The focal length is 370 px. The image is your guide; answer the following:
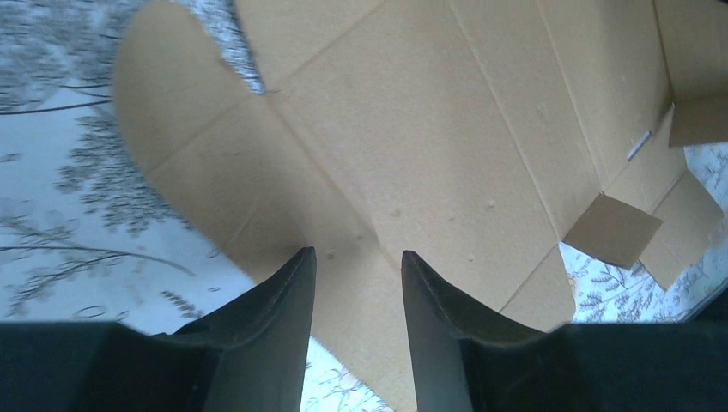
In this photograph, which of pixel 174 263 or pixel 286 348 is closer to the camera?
pixel 286 348

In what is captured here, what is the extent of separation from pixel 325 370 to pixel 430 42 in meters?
0.16

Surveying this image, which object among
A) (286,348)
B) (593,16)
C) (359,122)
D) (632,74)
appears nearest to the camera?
(286,348)

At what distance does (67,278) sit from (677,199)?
0.38 m

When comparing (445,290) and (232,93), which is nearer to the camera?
(445,290)

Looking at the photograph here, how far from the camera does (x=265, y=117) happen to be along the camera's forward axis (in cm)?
13.7

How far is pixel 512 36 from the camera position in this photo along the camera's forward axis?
0.18m

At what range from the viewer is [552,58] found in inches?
7.86

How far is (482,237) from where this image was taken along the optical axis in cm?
20.1

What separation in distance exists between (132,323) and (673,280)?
1.185 feet

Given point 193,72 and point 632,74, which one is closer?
point 193,72

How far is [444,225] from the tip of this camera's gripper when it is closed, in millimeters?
57

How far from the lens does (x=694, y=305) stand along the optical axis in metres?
0.34

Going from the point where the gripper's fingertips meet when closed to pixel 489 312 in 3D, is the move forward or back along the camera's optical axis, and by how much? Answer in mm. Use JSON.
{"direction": "back", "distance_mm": 64}

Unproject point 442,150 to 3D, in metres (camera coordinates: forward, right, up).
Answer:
(0.178, 0.037, 0.029)

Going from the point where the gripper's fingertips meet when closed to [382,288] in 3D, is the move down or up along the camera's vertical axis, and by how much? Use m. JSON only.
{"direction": "down", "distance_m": 0.019}

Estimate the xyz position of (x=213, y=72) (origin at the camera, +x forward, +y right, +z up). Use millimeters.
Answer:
(127, -53, 47)

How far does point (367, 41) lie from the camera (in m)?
0.15

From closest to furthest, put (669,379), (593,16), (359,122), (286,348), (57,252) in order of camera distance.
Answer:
(669,379) → (286,348) → (57,252) → (359,122) → (593,16)

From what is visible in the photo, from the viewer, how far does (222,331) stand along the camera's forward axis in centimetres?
7.0

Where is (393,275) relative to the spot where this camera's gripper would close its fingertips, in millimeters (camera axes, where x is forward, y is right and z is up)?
(29, 15, -13)

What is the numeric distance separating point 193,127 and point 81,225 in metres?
0.05

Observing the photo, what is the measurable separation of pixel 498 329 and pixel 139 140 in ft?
0.40

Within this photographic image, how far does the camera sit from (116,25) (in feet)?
0.37

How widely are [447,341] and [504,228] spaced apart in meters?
0.16

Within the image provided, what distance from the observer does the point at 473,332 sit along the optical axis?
0.07 meters

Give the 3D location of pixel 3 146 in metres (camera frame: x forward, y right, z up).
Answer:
(0.106, -0.105, 0.018)
